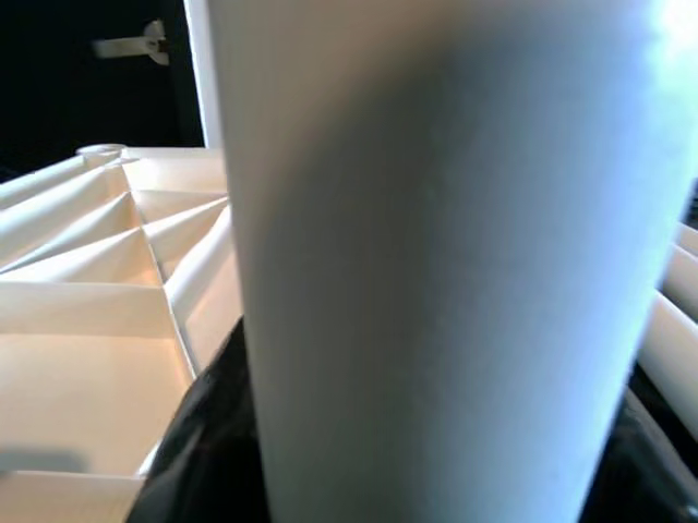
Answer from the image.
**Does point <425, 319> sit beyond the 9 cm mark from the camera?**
no

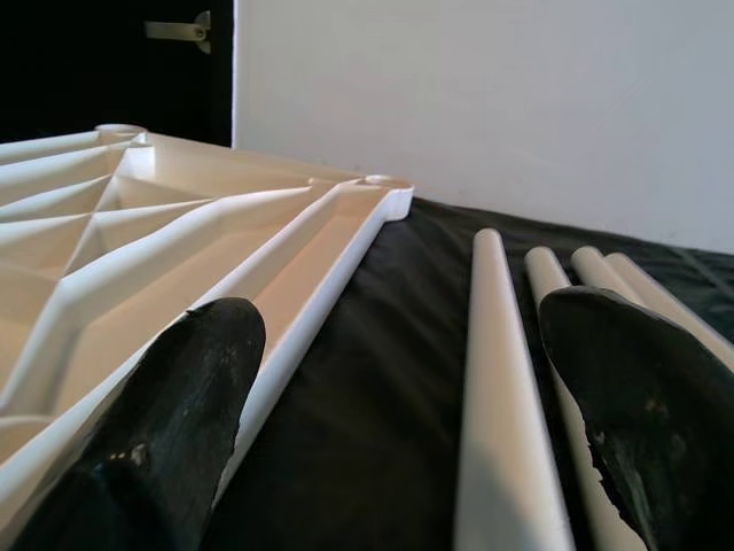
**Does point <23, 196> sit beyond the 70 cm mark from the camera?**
no

